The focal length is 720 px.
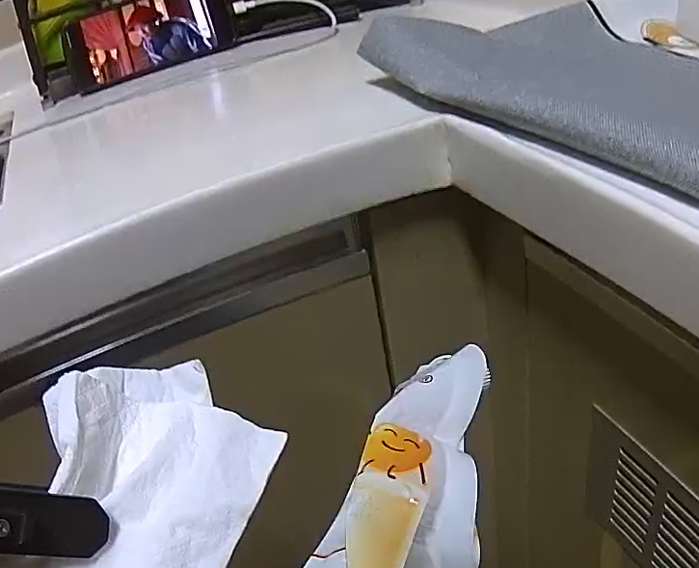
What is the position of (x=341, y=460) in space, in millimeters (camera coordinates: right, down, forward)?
(-5, 111, 448)

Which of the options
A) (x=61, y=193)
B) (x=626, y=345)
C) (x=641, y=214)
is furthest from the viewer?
(x=61, y=193)

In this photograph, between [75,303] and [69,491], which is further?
[75,303]

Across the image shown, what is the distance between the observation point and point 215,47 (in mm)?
678

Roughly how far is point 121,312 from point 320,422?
14.5cm

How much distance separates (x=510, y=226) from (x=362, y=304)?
0.306ft

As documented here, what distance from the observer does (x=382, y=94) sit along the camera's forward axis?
42.9 cm

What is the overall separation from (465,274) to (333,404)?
111 millimetres

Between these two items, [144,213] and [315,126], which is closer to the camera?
[144,213]

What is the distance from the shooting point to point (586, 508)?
0.394m

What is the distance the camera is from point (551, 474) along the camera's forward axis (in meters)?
0.425

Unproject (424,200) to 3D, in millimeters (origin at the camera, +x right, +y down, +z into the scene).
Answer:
(41, -47, 397)

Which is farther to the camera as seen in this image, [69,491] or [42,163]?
[42,163]

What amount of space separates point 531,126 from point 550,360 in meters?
0.137

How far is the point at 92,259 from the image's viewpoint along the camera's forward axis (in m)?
0.322

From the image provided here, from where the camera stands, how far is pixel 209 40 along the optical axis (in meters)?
0.675

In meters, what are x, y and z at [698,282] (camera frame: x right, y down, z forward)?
(0.119, -0.004, 0.229)

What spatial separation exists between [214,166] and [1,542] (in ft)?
0.751

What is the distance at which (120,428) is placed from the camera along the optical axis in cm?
23.3

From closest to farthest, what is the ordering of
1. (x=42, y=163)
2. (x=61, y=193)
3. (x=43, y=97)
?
(x=61, y=193), (x=42, y=163), (x=43, y=97)

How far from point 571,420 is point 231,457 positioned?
224 millimetres

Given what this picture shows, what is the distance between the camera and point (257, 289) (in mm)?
375

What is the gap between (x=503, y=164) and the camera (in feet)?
1.074
